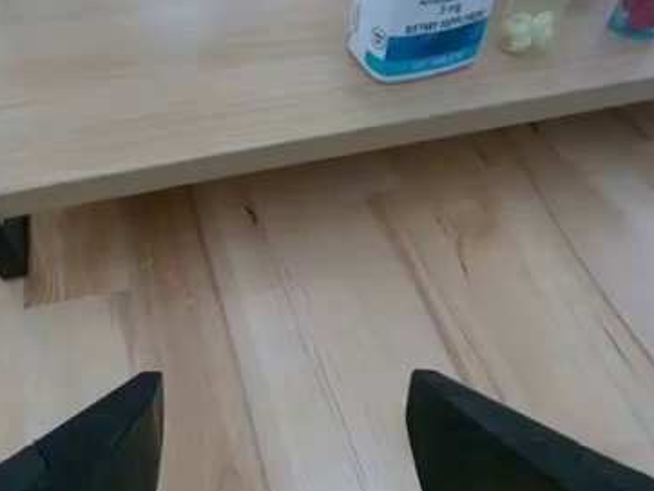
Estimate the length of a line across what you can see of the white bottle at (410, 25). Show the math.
Physical span ≈ 5.4 cm
Edges: (348, 25), (488, 25)
Apparent span = 488 - 348 = 140 px
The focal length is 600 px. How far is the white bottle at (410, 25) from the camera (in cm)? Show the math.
Depth = focal length · physical span / apparent span = 600 · 5.4 / 140 = 23.1 cm
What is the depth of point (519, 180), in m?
0.277
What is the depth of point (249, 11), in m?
0.289
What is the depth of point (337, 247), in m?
0.256
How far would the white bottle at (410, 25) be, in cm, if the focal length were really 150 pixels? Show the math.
Depth = focal length · physical span / apparent span = 150 · 5.4 / 140 = 5.8 cm
